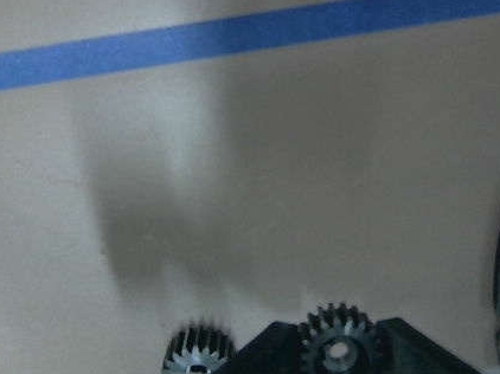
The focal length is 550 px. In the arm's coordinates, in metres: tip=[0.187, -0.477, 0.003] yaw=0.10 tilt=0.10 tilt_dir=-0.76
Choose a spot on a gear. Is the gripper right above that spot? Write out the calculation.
Gear: pixel (339, 337)
Spot straight below the gripper: (328, 317)
Gap right in the picture ≈ -0.002 m
Gap up in the picture ≈ 0.014 m (measured parallel to the ground, though from here the point appears below the landing spot)
Picture right, in the arm's axes = (cos(yaw), sin(yaw)) = (cos(0.10), sin(0.10)) = (0.995, 0.100)
Picture up, in the arm's axes = (-sin(yaw), cos(yaw)) = (-0.100, 0.995)
Move = gap right * picture right + gap up * picture up = -0.002 * (0.995, 0.100) + 0.014 * (-0.100, 0.995) = (-0.003, 0.014) m
Target = tip + move = (0.187, -0.477) + (-0.003, 0.014) = (0.184, -0.463) m
Distance to move = sqrt((-0.003)^2 + 0.014^2) = 0.014 m
Lined up (within 0.02 m)? 0.014 < 0.02, so yes
